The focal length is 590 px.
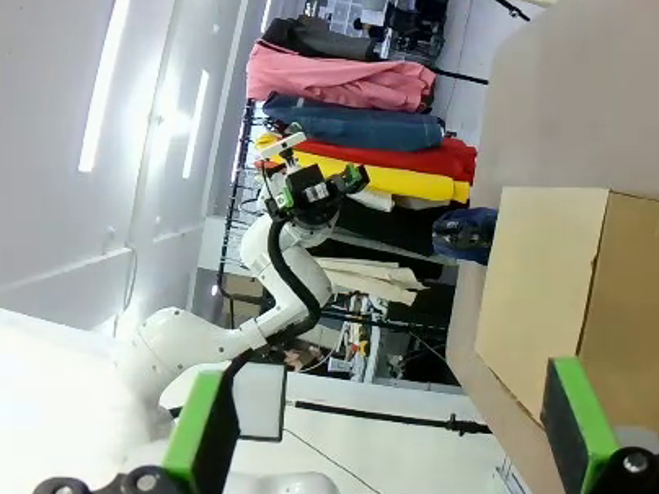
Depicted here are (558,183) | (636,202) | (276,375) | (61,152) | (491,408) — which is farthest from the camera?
(61,152)

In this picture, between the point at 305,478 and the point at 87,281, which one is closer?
the point at 305,478

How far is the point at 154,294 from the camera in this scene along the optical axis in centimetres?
530.5

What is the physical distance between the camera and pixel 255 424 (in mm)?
1200

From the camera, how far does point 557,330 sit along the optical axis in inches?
16.25

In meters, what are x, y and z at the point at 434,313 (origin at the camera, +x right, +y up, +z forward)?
(0.547, -0.354, 3.053)

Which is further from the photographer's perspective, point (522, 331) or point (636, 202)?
point (522, 331)

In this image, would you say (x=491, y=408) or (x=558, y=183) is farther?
(x=491, y=408)

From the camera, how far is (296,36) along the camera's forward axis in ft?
7.023

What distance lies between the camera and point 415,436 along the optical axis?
1259 millimetres

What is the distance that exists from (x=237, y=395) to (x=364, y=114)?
119.1cm

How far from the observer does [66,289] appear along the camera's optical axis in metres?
3.377

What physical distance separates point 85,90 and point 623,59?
3.197 m

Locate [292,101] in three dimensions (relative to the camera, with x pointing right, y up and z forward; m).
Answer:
(-0.140, 0.533, 2.134)

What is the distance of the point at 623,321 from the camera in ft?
1.202

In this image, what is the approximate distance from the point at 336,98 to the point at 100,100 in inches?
74.76

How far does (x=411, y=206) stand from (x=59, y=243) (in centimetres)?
219.2

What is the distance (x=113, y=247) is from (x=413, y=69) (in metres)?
2.836

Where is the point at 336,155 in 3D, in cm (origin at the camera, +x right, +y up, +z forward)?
(2.4, 31.3, 201.5)

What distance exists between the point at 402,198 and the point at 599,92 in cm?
145.3

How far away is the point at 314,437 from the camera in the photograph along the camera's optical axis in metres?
1.238

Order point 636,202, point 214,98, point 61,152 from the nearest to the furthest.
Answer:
point 636,202 → point 61,152 → point 214,98

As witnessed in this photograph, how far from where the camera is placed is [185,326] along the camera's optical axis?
1013 millimetres
